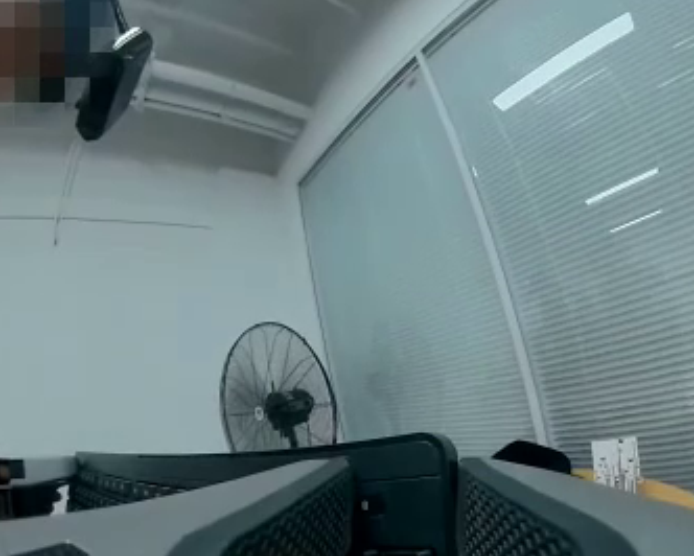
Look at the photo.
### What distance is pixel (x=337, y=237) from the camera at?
approximately 1.67 meters

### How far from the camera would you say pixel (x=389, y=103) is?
approximately 1.40 meters

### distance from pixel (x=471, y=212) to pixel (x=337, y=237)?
approximately 0.81 meters

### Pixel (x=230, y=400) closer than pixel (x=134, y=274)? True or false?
true

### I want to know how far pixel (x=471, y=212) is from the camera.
approximately 1.02 meters

